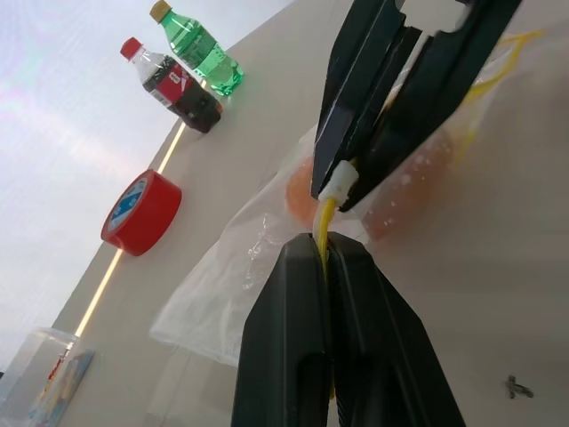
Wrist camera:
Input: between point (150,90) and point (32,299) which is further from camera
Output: point (32,299)
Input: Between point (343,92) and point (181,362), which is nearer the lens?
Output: point (343,92)
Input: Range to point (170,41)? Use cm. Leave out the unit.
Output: 51.9
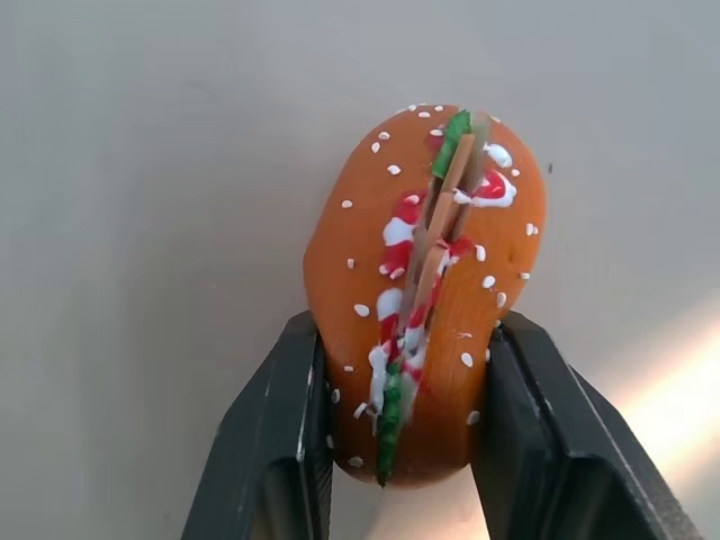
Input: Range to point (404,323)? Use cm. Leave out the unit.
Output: 6.7
